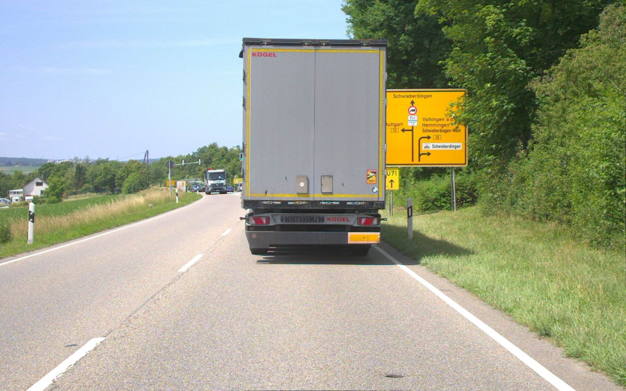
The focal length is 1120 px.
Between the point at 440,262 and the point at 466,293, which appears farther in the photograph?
the point at 440,262

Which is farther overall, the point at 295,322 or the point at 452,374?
the point at 295,322

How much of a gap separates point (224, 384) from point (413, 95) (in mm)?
36278

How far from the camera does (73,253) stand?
2484cm

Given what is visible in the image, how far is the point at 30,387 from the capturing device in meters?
8.24

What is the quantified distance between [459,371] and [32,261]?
15123mm

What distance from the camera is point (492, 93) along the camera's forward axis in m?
35.6

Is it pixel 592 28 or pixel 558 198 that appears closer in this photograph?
pixel 558 198

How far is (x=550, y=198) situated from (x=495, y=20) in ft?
23.2

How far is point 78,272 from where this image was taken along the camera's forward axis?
18947 mm

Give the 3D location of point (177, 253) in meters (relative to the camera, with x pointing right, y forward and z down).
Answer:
(-2.83, 23.66, 1.30)

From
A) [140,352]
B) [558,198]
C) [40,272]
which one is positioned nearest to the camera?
[140,352]

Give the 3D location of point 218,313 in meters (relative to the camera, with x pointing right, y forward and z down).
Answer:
(-1.05, 12.74, 1.39)

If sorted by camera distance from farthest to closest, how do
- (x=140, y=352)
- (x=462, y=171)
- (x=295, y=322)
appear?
(x=462, y=171), (x=295, y=322), (x=140, y=352)

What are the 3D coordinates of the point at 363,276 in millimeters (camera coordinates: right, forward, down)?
(838, 17984, 1360)

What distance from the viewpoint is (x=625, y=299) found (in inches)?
523

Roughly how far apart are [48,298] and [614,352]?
8238 millimetres

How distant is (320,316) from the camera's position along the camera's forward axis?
1259 cm

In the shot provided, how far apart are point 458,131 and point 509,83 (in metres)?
7.29

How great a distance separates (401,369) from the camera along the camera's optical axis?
29.8 ft

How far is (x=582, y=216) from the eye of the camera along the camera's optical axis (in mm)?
26935

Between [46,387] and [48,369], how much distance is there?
0.91 m

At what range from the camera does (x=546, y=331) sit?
1101 cm
